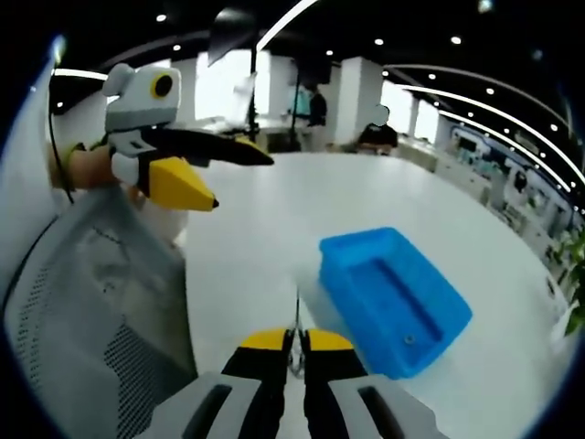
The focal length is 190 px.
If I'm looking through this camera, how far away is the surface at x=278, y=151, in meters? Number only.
2.503
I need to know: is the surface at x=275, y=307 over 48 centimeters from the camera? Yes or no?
no
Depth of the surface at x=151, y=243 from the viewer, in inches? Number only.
7.4
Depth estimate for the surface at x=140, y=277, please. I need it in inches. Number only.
6.0
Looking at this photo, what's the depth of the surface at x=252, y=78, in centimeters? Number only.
58.3
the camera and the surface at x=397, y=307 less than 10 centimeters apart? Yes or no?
no
